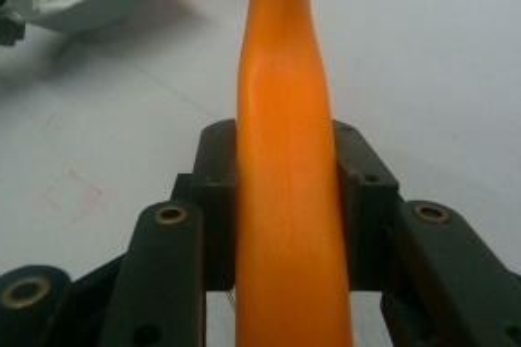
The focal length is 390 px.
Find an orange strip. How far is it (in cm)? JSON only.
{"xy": [292, 253], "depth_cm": 7.4}
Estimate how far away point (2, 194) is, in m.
0.279
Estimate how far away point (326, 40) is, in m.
0.281
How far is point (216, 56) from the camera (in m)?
0.308
